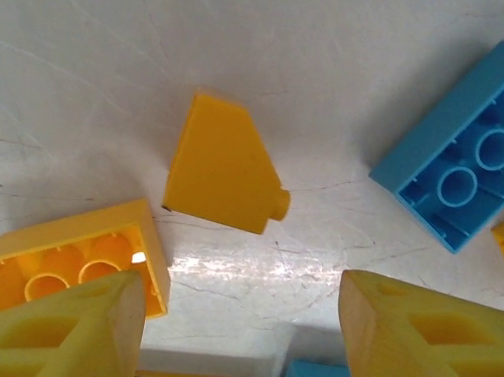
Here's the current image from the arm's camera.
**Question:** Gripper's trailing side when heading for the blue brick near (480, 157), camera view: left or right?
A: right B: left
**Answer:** B: left

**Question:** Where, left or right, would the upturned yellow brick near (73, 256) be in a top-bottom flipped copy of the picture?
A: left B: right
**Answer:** A: left

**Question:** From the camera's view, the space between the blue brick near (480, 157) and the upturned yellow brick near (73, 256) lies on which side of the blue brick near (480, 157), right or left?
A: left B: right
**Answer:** A: left

